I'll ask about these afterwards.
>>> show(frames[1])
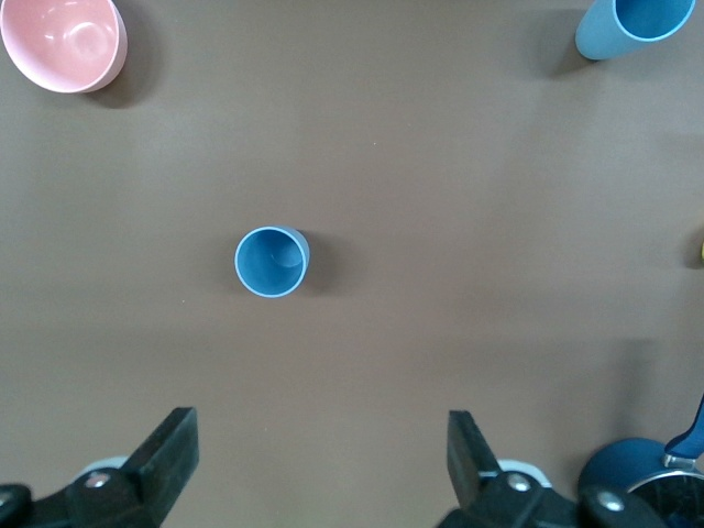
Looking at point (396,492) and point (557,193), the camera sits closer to point (557,193).
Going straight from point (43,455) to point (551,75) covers 89.3 centimeters.
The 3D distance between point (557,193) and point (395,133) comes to 22.2 centimeters.
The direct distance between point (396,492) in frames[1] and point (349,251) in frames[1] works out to 36.7 centimeters.
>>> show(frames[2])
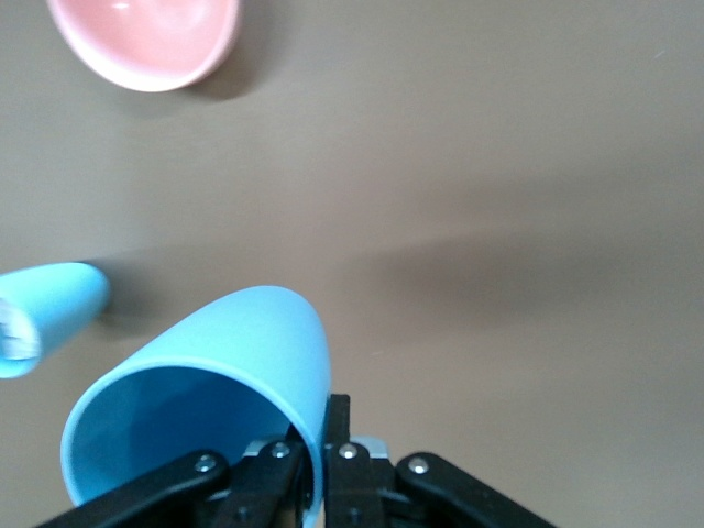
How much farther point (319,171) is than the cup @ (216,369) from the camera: 25.8 centimeters.
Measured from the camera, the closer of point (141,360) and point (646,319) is point (141,360).
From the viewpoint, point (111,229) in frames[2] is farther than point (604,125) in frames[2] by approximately 6.8 centimeters.
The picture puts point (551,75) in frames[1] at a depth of 52.1 centimeters.
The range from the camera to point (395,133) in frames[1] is 53.9 centimeters.
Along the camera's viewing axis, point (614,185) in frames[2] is 35.0 centimeters out.
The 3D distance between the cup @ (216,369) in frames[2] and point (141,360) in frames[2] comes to 2.2 centimeters.
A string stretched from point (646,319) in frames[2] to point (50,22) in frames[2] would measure 57.8 centimeters.
